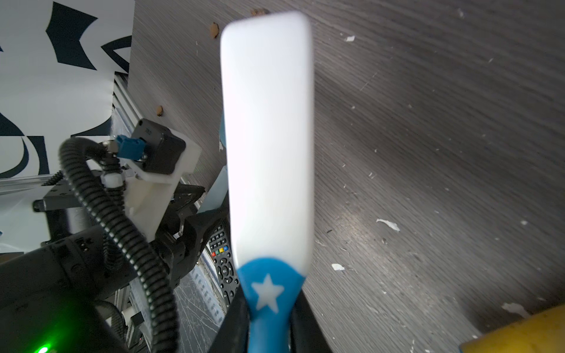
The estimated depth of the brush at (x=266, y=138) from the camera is 6.5 centimeters.
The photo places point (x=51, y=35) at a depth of 35.0 centimeters.
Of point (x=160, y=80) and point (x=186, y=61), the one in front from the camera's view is point (x=186, y=61).
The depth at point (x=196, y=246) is 20.2 centimeters.
